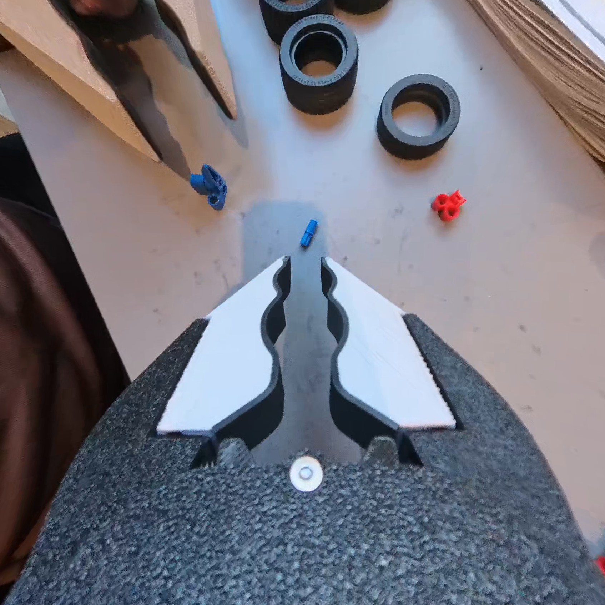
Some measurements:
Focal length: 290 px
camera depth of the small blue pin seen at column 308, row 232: 16.3 cm
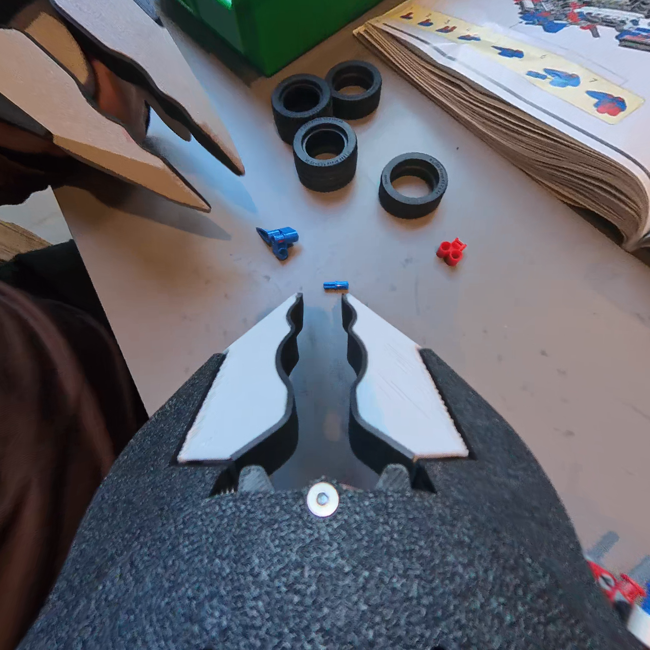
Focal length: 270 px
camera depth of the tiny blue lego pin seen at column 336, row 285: 17.1 cm
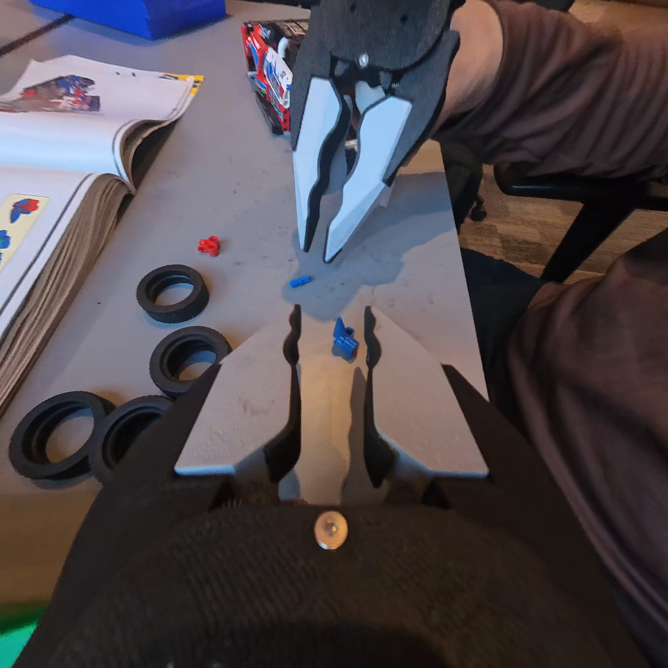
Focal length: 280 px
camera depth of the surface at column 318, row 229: 25.1 cm
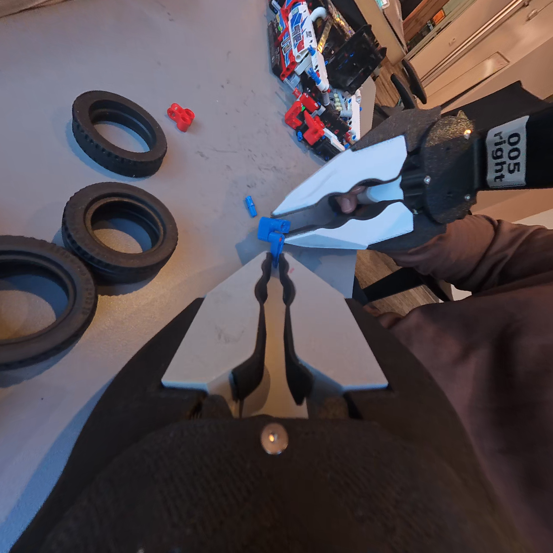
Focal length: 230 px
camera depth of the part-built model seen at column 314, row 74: 23.5 cm
